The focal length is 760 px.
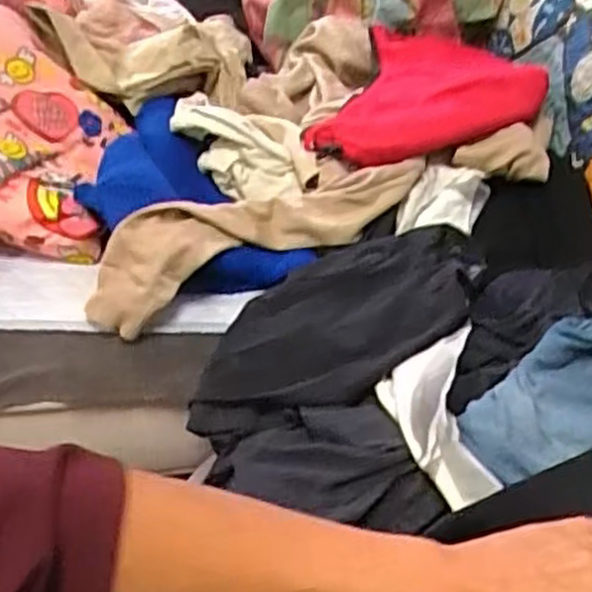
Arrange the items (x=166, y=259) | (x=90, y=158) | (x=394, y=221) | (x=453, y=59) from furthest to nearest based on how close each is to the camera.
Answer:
(x=453, y=59) > (x=90, y=158) > (x=394, y=221) > (x=166, y=259)

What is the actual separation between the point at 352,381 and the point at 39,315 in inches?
13.44

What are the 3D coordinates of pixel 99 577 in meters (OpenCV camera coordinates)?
(-0.086, 0.124, 0.352)

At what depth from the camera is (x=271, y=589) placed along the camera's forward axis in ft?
1.18

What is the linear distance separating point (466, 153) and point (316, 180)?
0.19 m

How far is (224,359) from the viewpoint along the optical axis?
2.538ft

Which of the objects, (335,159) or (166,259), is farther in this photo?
(335,159)

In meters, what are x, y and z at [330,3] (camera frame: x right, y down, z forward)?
(0.057, -0.480, 1.219)

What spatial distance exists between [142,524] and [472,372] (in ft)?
1.35

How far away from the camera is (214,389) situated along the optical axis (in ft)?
2.49

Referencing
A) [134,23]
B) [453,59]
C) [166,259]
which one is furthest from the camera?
[134,23]

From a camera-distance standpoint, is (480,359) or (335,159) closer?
(480,359)

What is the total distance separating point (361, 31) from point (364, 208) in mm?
410

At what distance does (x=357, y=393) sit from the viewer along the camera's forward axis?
2.375ft

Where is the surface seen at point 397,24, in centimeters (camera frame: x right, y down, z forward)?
(15.7, -42.1, 115.0)

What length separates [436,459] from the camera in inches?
24.12

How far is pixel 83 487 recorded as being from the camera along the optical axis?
0.35 metres

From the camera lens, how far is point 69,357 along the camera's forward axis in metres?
0.80

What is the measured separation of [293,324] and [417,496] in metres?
0.22

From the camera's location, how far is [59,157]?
945mm

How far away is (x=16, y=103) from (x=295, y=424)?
1.773 feet

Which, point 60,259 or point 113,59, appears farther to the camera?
point 113,59

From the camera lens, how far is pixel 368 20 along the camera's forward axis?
3.829 feet
